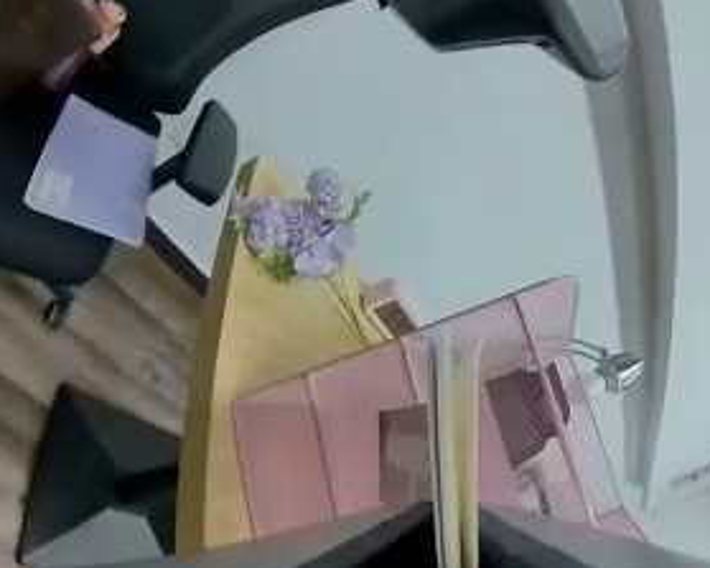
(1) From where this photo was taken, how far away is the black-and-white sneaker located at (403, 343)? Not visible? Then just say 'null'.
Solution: null
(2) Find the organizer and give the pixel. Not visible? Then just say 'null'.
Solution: (352, 416)
